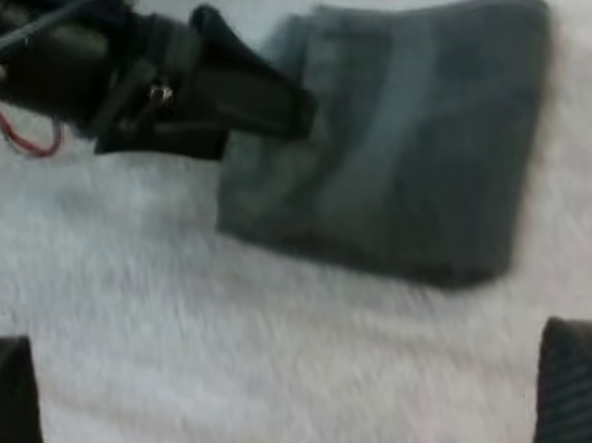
* **nearest pick (the spot at pixel [5, 31], the spot at pixel [198, 358]):** The spot at pixel [5, 31].
* **estimated 3D distance, the spot at pixel [95, 297] to the spot at pixel [281, 101]:** 6.0 in.
* **Euclidean the spot at pixel [5, 31]–the spot at pixel [265, 238]:** 6.7 in.
* **line length the spot at pixel [198, 358] to the spot at pixel [395, 190]:** 5.0 in.
* **camera range to the spot at pixel [395, 190]:** 19.0 in.
* **depth to the spot at pixel [265, 238]:** 19.5 in.
